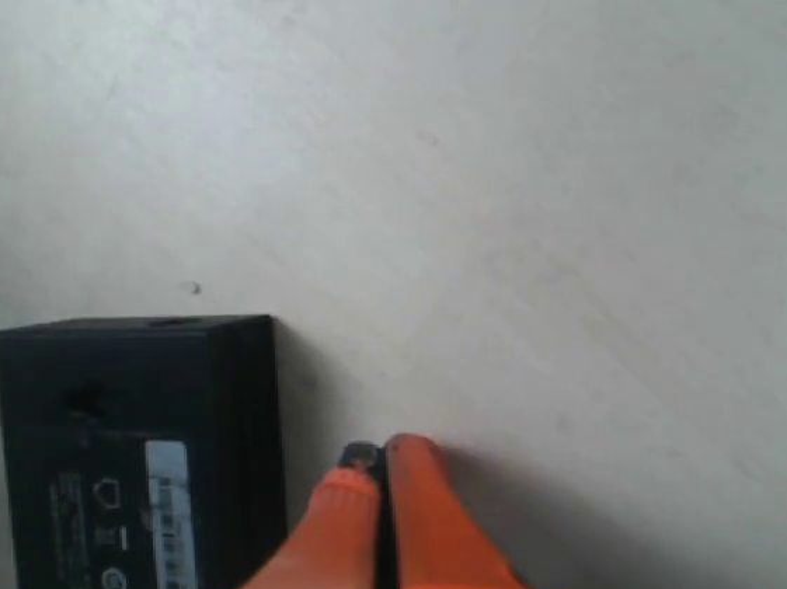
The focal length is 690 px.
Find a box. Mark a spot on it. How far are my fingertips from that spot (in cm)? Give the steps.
Where the fingertips would meet: pixel (387, 489), depth ≈ 12.0 cm
Box: pixel (140, 476), depth ≈ 12.5 cm
Forward = object depth - fingertip depth = 12.5 - 12.0 = 0.5 cm
Right of the fingertips ≈ -4.4 cm
Down from the fingertips ≈ -0.1 cm
Distance = √(forward² + right² + down²) = √(0.5² + (-4.4)² + (-0.1)²) = 4.4 cm
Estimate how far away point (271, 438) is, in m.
0.14
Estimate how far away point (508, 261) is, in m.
0.12
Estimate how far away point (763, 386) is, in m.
0.11
